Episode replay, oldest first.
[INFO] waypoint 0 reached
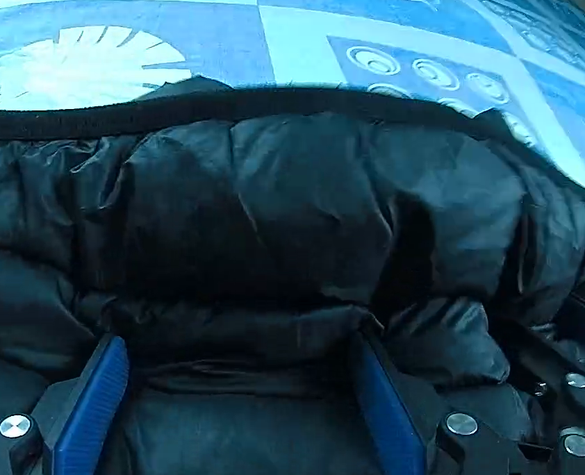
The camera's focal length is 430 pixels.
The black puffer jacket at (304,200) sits 10.7cm from the camera.
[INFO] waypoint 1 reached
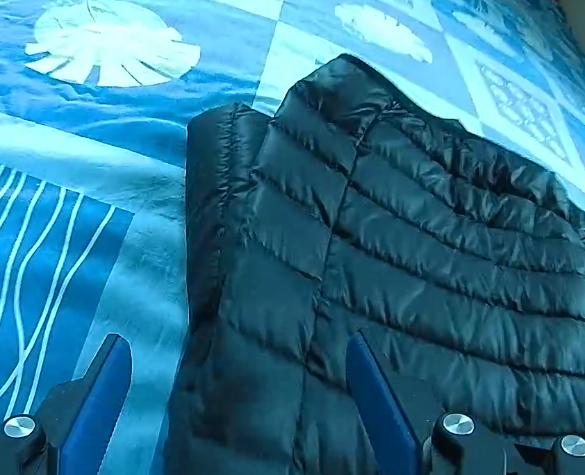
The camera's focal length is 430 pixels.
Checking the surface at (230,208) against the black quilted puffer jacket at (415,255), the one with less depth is the surface at (230,208).
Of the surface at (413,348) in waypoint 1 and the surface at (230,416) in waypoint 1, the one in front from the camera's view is the surface at (230,416) in waypoint 1.
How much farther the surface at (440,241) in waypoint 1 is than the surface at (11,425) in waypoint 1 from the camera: 15.9cm.
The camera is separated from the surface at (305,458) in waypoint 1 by 14.3cm.
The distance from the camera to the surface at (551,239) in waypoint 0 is 12.0cm.
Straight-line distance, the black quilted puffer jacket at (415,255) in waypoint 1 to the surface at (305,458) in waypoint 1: 11.4cm.
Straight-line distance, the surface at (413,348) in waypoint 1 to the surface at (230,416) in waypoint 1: 9.0cm.
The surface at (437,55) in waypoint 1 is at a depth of 50.0cm.
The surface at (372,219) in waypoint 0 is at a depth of 10.7cm.
